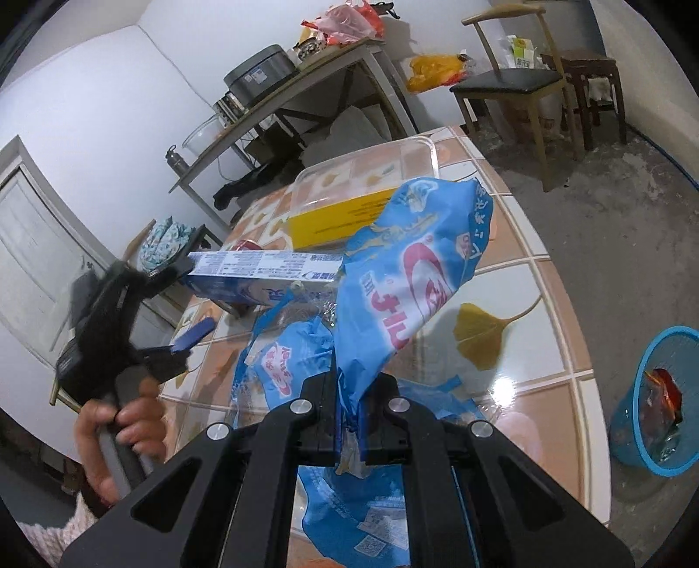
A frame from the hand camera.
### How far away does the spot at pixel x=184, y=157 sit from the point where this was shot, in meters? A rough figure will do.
The spot at pixel x=184, y=157 sits about 1.12 m away.

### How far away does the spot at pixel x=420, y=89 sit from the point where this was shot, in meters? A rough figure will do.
The spot at pixel x=420, y=89 sits about 1.31 m away.

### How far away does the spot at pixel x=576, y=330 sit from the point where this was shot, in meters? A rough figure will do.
The spot at pixel x=576, y=330 sits about 0.12 m away.

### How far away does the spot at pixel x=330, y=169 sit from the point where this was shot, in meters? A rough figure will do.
The spot at pixel x=330, y=169 sits about 0.54 m away.

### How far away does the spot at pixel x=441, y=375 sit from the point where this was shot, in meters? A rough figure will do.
The spot at pixel x=441, y=375 sits about 0.16 m away.

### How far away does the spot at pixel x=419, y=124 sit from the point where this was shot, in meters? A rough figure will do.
The spot at pixel x=419, y=124 sits about 1.37 m away.

